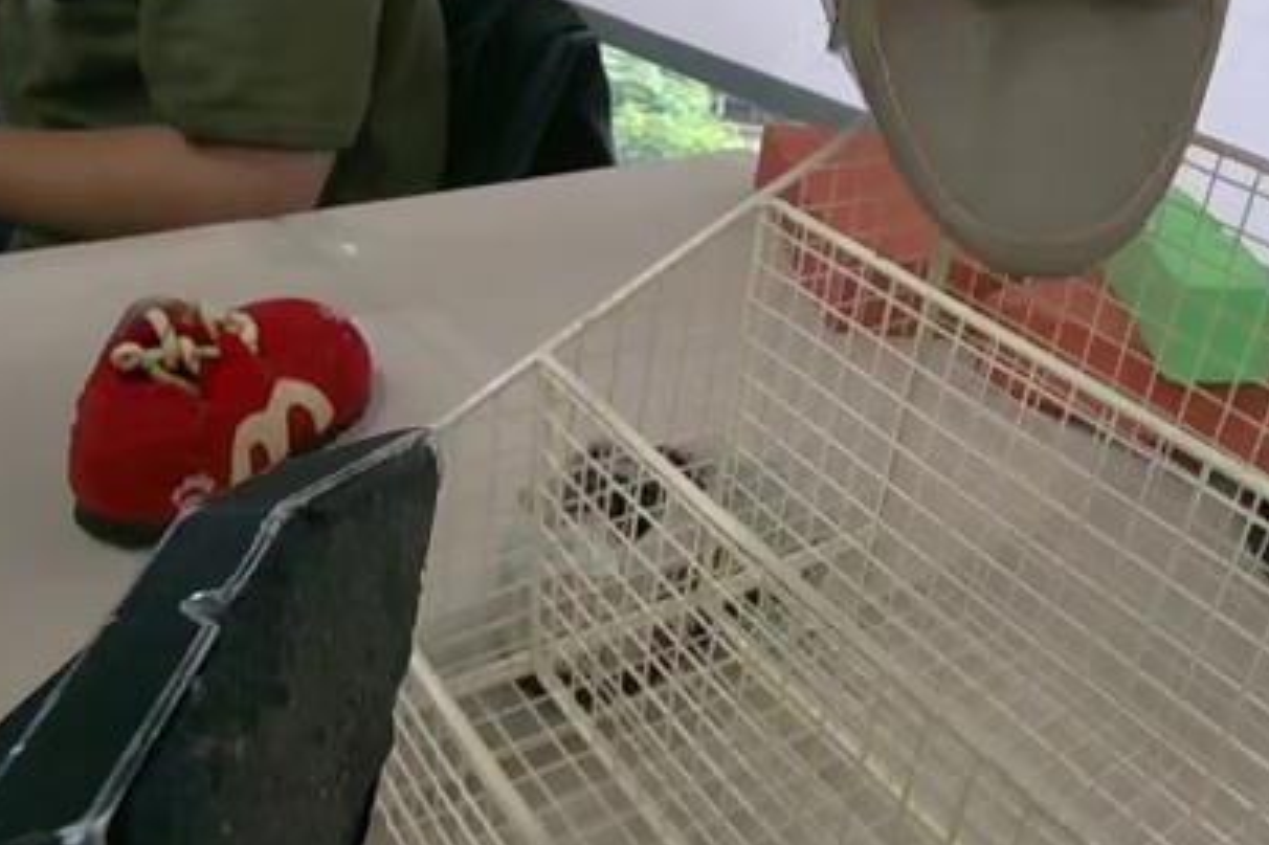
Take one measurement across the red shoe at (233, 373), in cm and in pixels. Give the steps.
Actual span ≈ 10.6 cm
Endpoints: (71, 466), (336, 315)
Apparent span = √((336 − 71)² + (466 − 315)²) = 305 px
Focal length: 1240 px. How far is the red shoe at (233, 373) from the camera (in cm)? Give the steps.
Distance = focal length × actual span ÷ apparent span = 1240 × 10.6 ÷ 305 = 43.1 cm
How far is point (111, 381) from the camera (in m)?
0.42
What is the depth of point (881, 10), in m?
0.24
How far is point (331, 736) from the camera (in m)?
0.08
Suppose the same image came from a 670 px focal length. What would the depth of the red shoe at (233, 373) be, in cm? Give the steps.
Distance = focal length × actual span ÷ apparent span = 670 × 10.6 ÷ 305 = 23.3 cm
